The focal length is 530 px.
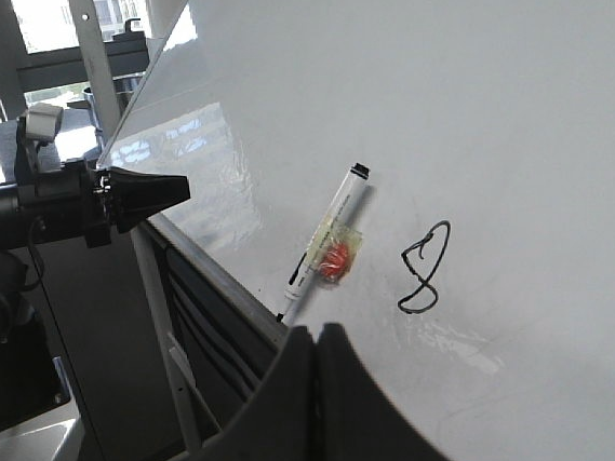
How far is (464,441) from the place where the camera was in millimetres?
291

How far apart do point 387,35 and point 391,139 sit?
0.11 m

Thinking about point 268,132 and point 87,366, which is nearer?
point 268,132

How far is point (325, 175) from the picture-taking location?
0.47m

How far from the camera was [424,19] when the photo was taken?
435 mm

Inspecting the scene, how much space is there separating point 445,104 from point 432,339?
0.568 feet

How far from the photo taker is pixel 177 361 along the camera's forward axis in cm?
111.2

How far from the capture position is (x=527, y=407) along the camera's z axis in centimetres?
27.3

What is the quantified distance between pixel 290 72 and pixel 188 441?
1045 millimetres

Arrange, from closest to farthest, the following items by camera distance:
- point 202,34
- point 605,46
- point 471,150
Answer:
1. point 605,46
2. point 471,150
3. point 202,34

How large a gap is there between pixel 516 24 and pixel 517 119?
76mm

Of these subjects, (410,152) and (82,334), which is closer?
(410,152)

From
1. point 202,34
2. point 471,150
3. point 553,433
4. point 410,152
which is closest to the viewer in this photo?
point 553,433

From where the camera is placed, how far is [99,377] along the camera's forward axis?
1187 mm

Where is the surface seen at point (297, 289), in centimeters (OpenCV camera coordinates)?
(-0.8, 4.8, 43.2)

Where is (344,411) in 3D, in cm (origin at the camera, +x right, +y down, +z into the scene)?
(0.5, 2.6, 7.8)

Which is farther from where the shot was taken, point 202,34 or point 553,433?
point 202,34

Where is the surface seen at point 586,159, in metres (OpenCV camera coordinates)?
(0.156, -0.040, 0.296)

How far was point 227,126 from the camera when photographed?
64.6 centimetres

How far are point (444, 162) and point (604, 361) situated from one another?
16.6 cm

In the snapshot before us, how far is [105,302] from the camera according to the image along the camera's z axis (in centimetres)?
113.1

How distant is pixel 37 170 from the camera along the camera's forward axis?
45.4 cm

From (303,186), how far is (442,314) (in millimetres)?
204
